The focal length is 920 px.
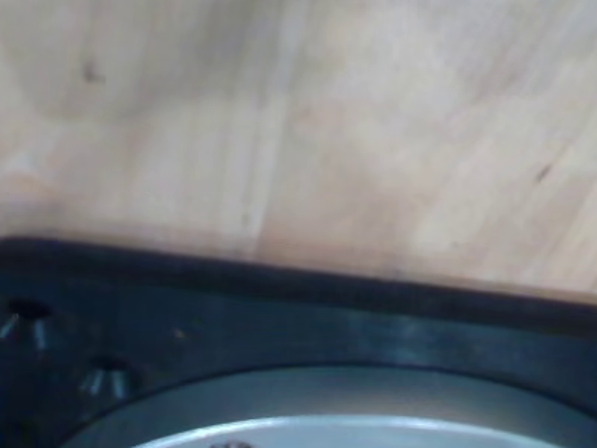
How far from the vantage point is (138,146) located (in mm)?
118

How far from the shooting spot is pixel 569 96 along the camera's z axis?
0.11m

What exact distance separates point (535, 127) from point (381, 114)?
19mm

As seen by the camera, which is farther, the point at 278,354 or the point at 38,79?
the point at 278,354

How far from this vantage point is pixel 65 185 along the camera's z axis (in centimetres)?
12.3

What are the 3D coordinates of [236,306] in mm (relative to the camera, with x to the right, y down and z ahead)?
(-9, 12, 133)

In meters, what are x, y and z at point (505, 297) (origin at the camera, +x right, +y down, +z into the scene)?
(0.031, 0.011, 0.140)

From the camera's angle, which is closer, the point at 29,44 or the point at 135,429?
the point at 29,44

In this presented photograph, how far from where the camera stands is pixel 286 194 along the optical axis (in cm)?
12.4

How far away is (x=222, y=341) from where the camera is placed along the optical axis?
0.455 ft

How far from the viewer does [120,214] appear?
0.419 feet

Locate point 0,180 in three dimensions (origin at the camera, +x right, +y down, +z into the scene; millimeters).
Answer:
(-40, -6, 123)

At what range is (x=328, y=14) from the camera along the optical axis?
10.3 cm

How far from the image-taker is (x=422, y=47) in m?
0.11

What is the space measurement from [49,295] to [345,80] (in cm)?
5.4

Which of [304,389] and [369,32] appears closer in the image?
[369,32]

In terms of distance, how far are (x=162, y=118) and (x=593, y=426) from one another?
8.5 centimetres

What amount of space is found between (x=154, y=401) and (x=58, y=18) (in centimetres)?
6.5

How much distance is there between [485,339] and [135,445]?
0.06m

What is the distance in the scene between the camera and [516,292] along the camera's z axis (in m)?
0.14
